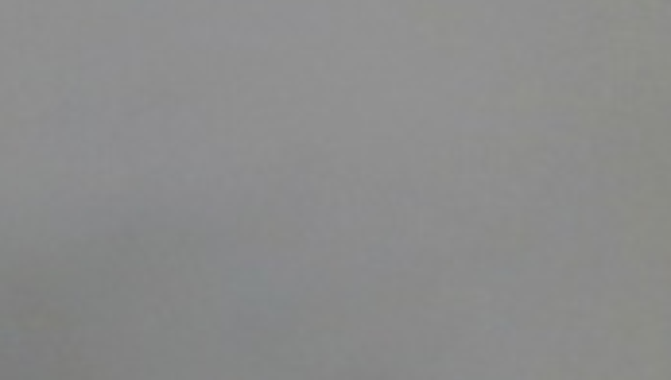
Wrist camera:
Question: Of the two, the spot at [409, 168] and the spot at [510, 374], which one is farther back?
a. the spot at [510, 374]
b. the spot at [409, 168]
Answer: b. the spot at [409, 168]

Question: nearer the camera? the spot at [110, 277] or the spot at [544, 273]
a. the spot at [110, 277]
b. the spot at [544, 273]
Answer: a. the spot at [110, 277]

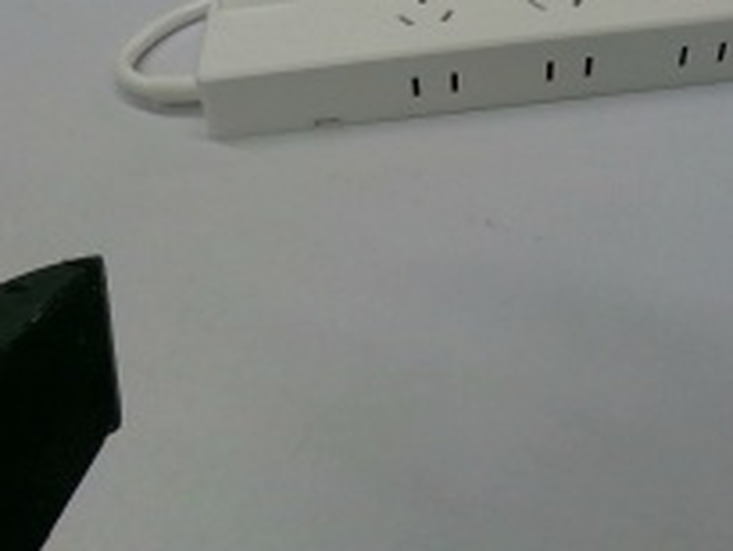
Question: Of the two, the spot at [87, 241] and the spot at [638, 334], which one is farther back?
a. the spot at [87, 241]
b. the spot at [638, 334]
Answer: a. the spot at [87, 241]

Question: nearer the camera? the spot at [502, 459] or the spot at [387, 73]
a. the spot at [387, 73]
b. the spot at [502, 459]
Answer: b. the spot at [502, 459]

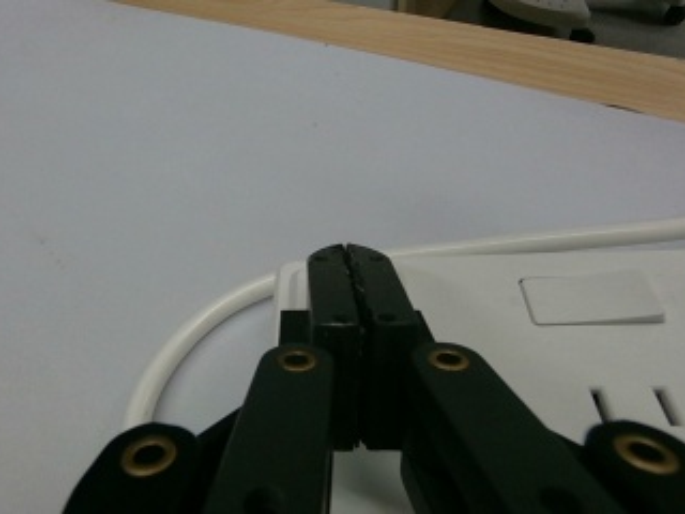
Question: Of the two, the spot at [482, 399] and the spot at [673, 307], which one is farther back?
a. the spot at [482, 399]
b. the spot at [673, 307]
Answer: b. the spot at [673, 307]

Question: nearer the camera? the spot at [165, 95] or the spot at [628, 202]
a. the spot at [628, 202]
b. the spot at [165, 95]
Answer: a. the spot at [628, 202]

